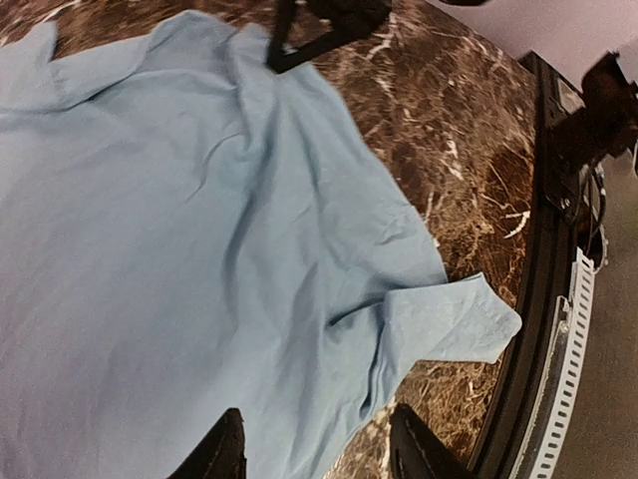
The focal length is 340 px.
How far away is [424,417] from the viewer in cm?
22.2

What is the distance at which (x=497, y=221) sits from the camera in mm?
290

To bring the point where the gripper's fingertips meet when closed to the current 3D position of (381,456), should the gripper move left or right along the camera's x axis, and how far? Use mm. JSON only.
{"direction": "right", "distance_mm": 48}

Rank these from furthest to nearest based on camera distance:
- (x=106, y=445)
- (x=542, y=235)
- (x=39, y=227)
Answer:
1. (x=542, y=235)
2. (x=39, y=227)
3. (x=106, y=445)

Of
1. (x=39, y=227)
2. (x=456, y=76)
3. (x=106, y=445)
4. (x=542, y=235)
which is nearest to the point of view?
(x=106, y=445)

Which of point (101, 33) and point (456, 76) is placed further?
point (456, 76)

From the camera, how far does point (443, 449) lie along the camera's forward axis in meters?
0.06

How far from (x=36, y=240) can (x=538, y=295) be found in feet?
1.40

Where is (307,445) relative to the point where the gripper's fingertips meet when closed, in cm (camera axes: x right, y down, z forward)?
(-0.4, 7.6, 9.8)

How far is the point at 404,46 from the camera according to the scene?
334 mm

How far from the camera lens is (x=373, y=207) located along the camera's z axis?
0.25m

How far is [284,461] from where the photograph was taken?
186 millimetres

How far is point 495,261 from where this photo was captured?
275mm

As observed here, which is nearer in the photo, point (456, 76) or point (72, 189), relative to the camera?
point (72, 189)

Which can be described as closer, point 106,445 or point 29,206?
point 106,445

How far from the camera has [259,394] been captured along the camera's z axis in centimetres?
19.5

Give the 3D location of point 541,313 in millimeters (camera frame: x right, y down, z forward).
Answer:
(223, 70, 273)

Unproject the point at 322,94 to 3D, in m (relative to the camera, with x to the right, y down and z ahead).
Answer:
(0.010, -0.119, 0.261)

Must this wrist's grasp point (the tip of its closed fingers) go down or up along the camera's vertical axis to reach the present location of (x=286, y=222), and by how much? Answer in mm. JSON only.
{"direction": "up", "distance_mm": 67}

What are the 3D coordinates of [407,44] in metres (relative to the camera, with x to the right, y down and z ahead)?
(0.111, -0.224, 0.337)

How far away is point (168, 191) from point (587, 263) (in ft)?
1.44

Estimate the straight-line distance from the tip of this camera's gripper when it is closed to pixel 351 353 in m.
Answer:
0.12

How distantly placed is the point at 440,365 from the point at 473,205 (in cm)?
14.6

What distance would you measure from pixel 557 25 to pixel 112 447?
0.73m

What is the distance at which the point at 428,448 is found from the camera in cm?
6.6

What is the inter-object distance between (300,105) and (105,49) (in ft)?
0.62

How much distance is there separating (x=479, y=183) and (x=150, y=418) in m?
0.33
